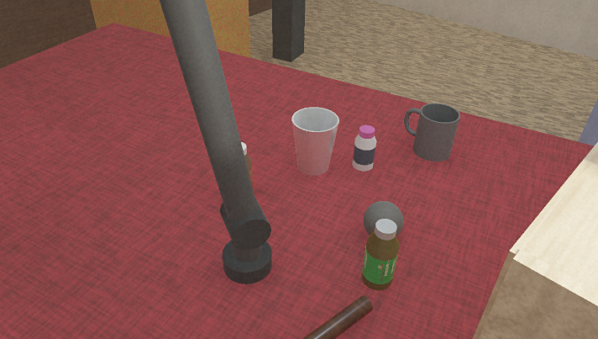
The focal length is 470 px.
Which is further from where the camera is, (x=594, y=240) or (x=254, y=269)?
(x=254, y=269)

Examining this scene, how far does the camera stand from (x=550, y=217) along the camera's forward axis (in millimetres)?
244

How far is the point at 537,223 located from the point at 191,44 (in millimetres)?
370

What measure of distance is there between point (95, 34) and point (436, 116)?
3.660 ft

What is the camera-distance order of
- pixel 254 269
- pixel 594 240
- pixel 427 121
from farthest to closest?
pixel 427 121
pixel 254 269
pixel 594 240

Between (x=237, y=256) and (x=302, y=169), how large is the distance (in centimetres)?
28.2

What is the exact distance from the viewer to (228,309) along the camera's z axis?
685mm

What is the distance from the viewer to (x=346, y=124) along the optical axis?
109.2 centimetres

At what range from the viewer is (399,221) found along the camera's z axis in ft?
2.514

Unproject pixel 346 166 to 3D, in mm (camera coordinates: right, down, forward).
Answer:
(98, -7, 966)

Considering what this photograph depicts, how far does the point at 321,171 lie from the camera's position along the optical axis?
93.5 centimetres

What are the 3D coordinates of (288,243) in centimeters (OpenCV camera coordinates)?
(-1.8, 12.4, 79.1)

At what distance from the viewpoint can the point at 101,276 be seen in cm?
72.7

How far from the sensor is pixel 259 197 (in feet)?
2.896

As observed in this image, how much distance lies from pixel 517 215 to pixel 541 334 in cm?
69.1

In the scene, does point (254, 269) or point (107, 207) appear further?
point (107, 207)

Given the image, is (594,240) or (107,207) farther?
(107,207)

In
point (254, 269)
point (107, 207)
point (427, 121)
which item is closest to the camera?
point (254, 269)

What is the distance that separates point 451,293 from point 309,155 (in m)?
0.353

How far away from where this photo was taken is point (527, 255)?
22.2cm

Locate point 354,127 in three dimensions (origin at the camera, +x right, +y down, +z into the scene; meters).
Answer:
(0.127, -0.097, 1.084)

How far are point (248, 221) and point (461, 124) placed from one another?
669 millimetres

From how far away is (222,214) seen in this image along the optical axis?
2.258 ft
